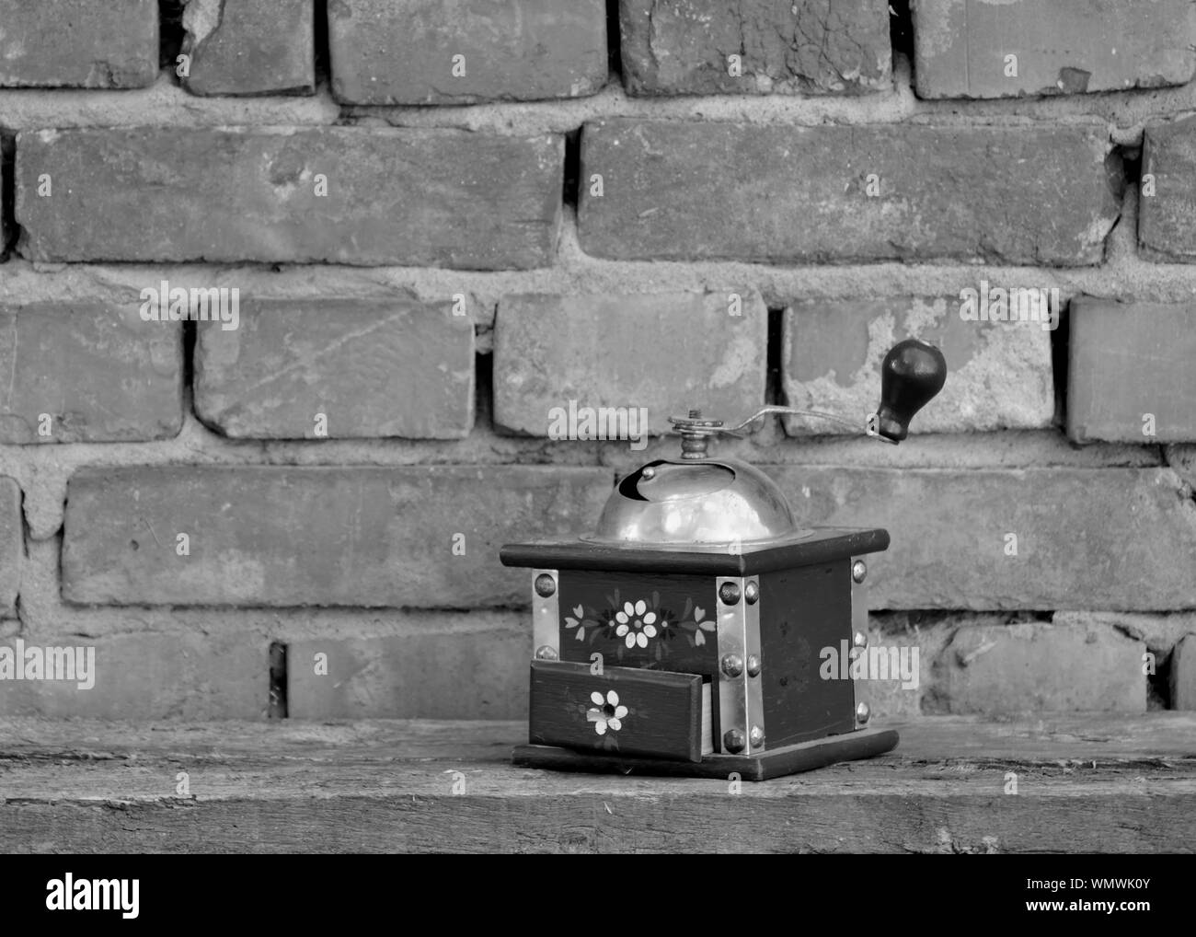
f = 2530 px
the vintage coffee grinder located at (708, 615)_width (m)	0.146
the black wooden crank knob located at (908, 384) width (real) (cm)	2.3
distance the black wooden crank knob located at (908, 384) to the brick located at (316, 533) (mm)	286
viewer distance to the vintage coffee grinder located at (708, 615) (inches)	39.5
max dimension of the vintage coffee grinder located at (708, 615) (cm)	22.5
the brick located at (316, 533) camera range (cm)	114.6
